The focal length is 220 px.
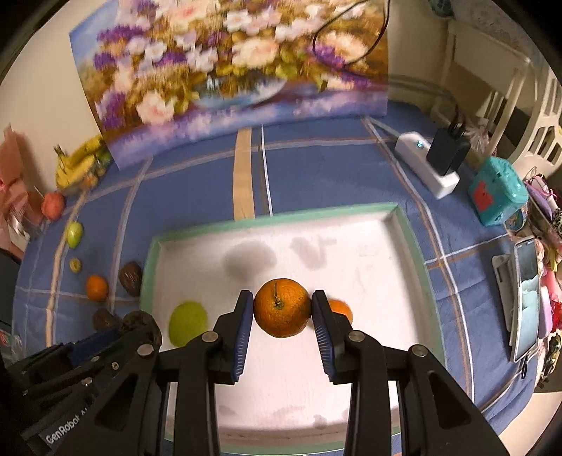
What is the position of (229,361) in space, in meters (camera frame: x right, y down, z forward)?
(-0.017, 0.041, 0.063)

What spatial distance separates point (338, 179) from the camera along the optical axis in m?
0.268

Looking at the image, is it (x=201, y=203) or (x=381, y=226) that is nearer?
(x=381, y=226)

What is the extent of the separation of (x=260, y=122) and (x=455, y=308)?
0.409m

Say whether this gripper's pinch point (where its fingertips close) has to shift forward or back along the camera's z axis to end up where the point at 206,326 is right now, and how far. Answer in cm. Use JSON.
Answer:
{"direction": "forward", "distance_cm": 4.7}

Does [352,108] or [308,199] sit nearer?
[308,199]

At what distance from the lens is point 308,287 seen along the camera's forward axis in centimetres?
20.8

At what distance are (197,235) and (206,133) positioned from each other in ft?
0.757

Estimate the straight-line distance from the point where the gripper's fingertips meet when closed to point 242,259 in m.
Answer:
0.109

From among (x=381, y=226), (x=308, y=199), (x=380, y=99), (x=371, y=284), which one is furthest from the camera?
(x=380, y=99)

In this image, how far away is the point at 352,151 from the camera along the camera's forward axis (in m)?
0.295

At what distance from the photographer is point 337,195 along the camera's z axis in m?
0.255

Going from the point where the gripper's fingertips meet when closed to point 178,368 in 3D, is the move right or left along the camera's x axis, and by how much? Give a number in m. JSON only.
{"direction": "left", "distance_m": 0.037}

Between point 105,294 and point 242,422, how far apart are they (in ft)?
0.784

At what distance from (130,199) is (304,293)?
0.345 metres

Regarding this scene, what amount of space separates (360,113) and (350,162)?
14.9 cm

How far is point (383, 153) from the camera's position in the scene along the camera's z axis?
11.42 inches

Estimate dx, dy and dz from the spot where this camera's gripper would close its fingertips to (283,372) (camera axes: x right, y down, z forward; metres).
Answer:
(0.002, 0.084, 0.041)

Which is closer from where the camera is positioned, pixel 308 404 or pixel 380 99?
pixel 308 404

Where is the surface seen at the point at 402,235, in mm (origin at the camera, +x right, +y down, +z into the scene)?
(136, -6, 213)

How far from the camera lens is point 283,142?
315mm

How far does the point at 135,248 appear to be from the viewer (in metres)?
0.255

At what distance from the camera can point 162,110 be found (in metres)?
0.295

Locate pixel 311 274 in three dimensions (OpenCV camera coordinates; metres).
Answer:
(0.031, 0.034, 0.214)

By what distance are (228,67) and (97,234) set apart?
363 mm

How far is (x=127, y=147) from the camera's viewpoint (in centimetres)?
33.1

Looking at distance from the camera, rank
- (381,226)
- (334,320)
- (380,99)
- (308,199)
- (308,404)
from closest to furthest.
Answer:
(334,320)
(308,404)
(381,226)
(308,199)
(380,99)
